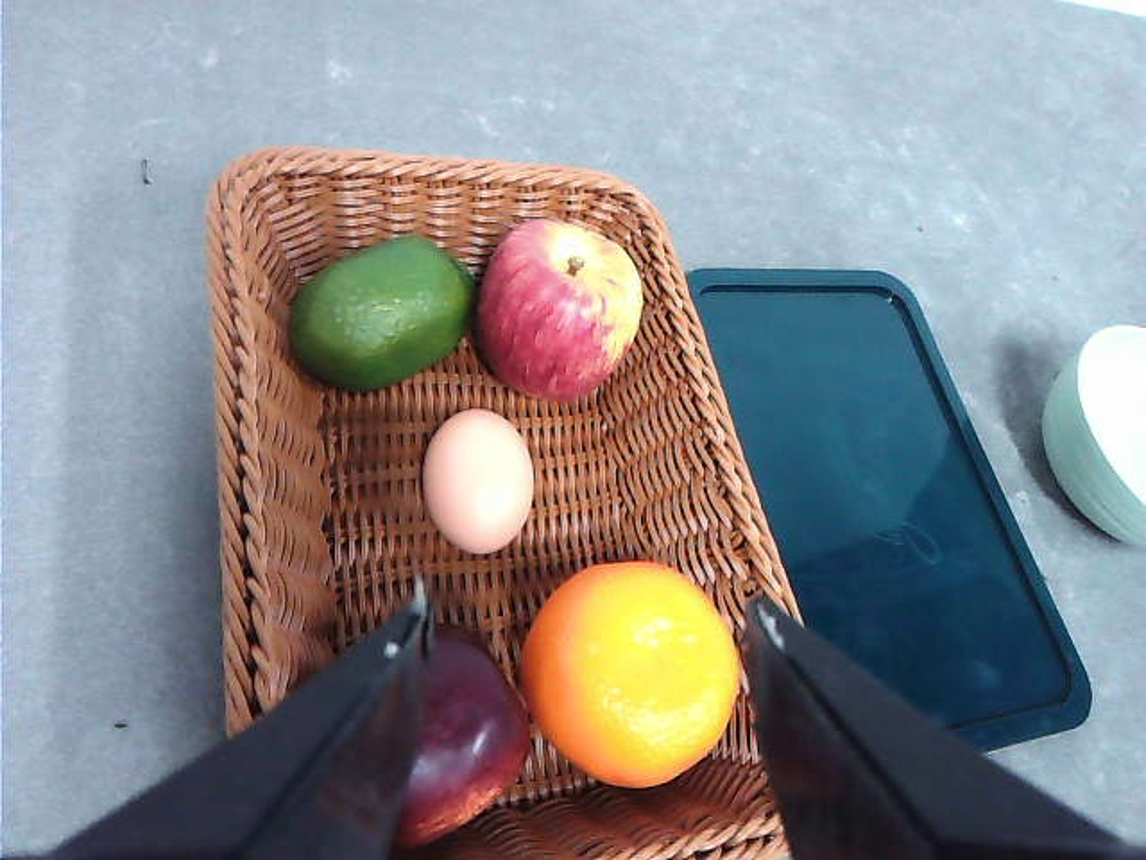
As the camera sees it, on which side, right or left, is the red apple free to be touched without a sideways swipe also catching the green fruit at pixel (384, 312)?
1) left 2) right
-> 2
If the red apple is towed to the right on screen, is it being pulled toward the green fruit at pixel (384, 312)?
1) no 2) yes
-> 1
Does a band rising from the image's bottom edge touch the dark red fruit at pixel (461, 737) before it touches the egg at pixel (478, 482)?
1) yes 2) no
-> 1
